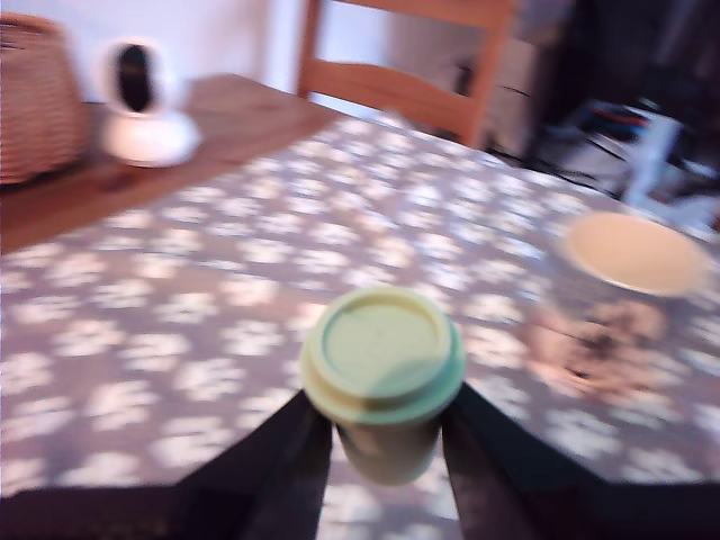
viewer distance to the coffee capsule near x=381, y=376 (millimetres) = 98
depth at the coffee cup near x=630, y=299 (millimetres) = 268
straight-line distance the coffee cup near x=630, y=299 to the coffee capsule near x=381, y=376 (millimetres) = 219
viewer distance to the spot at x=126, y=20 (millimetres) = 655
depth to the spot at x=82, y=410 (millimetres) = 277
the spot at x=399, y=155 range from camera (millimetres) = 555
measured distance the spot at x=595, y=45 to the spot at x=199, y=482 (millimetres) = 1525
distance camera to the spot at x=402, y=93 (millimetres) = 714
